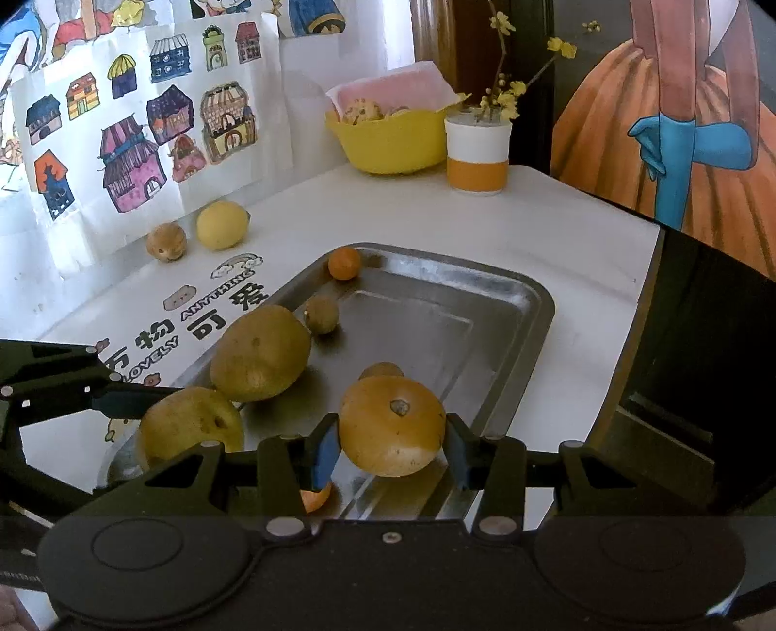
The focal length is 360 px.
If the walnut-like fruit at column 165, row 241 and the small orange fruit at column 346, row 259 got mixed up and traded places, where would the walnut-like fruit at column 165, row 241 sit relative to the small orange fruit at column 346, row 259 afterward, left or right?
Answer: right
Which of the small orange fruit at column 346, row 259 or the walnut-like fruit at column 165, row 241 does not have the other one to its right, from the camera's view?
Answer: the small orange fruit
